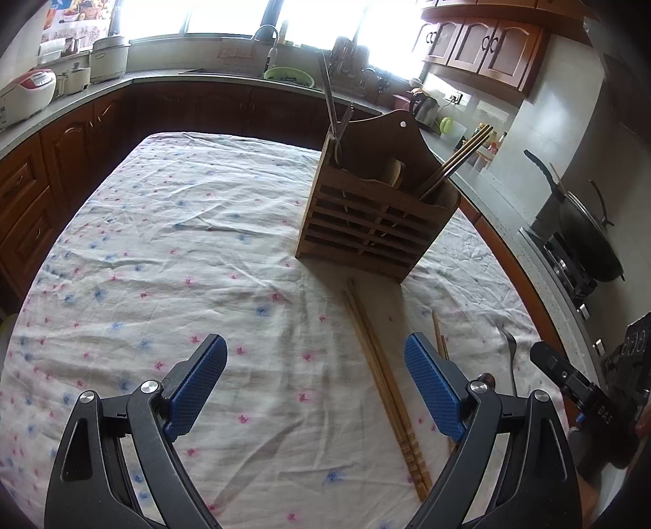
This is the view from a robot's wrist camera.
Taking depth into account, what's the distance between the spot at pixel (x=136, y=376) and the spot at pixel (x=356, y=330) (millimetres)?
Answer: 202
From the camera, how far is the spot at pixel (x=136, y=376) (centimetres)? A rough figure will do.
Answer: 15
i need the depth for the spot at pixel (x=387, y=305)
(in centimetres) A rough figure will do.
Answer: 27
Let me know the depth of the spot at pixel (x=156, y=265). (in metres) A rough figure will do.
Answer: 0.22
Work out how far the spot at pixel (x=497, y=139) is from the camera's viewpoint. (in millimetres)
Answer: 938
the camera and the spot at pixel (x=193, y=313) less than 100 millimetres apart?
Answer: no
